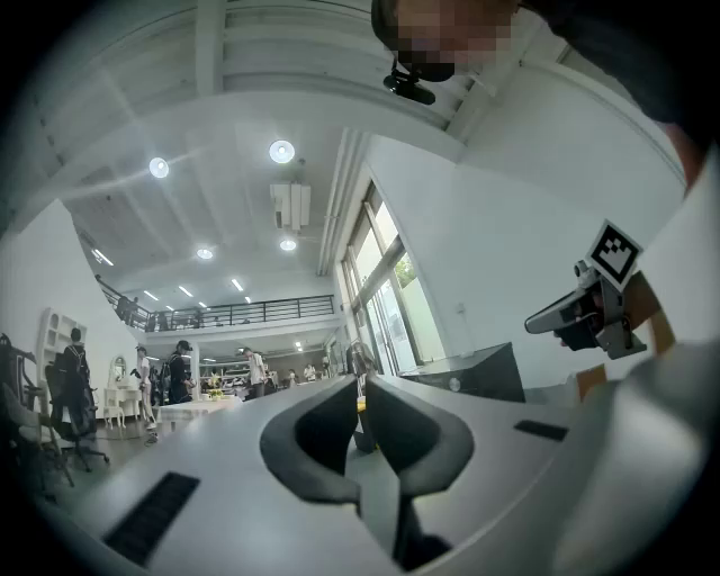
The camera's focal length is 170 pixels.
what is distance of the spot at pixel 456,279 to the camera
(in feet) Answer: 5.0
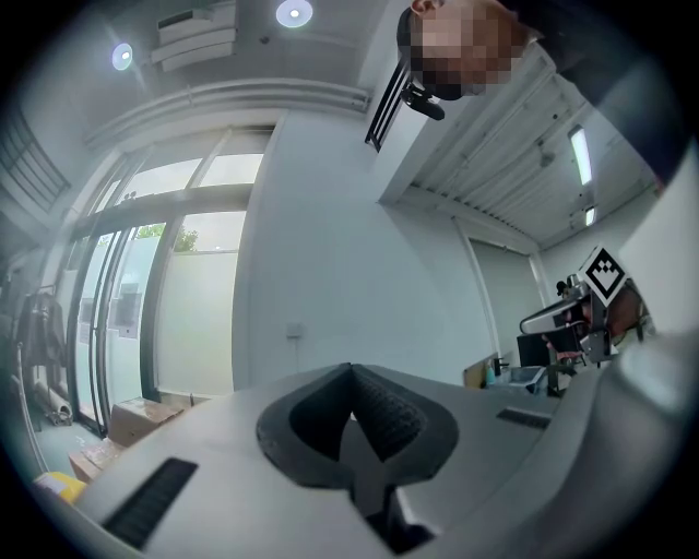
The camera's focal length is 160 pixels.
what is distance of the spot at pixel 263,140 to the camera
(in feet) Answer: 6.7
